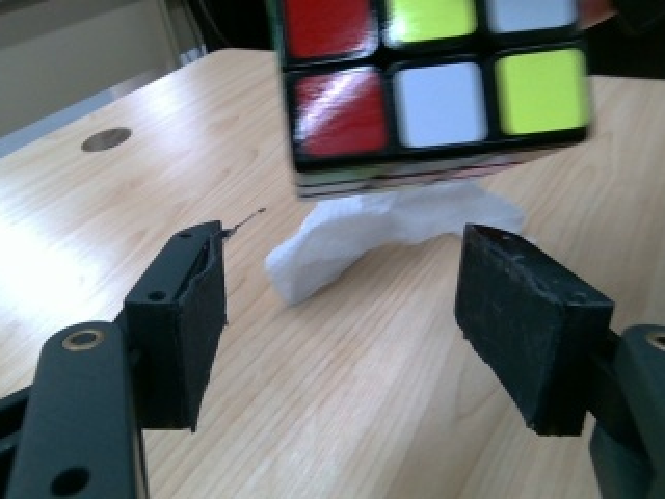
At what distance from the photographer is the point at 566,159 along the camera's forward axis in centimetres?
30.5

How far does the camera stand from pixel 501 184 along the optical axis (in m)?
0.29

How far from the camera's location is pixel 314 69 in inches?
3.20

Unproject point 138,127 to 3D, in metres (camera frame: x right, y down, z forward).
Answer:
(-0.192, -0.120, 0.430)

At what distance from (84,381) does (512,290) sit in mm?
73

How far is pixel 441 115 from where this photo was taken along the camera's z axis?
0.272 ft

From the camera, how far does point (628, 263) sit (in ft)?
0.75

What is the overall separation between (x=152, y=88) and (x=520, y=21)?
517 millimetres

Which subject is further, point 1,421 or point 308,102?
point 308,102

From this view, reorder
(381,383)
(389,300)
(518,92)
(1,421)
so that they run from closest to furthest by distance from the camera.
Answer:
(1,421) < (518,92) < (381,383) < (389,300)

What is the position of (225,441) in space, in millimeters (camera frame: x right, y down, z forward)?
(-43, 77, 176)

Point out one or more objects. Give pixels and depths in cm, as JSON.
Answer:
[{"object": "crumpled white tissue", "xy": [377, 231], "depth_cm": 25.1}, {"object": "cube", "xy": [433, 88], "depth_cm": 8.3}]

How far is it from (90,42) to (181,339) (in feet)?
5.85

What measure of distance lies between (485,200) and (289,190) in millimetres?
126

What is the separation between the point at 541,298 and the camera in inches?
3.05

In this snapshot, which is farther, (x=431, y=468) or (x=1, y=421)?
(x=431, y=468)

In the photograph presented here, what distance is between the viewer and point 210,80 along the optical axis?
50.8 centimetres

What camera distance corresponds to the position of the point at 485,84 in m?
0.08
